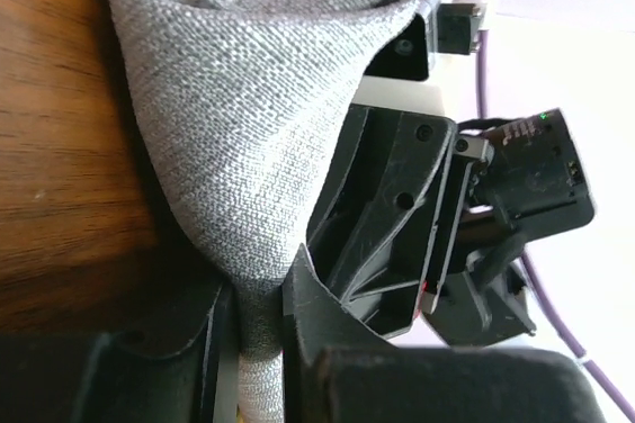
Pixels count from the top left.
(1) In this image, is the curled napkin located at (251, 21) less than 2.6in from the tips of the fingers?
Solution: nope
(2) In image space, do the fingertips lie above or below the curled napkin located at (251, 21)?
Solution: below
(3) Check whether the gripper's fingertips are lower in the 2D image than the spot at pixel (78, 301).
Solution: nope
